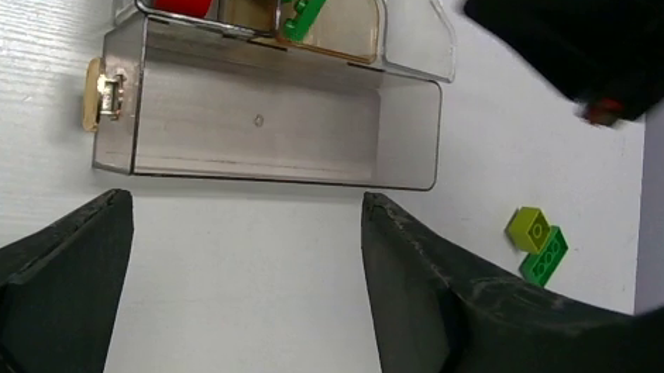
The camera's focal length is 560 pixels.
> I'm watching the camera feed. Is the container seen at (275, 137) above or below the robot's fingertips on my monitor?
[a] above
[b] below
a
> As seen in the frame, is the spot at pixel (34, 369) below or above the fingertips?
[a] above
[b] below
b
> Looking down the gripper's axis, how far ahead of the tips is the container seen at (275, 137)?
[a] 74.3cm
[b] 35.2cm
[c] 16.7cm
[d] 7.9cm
c
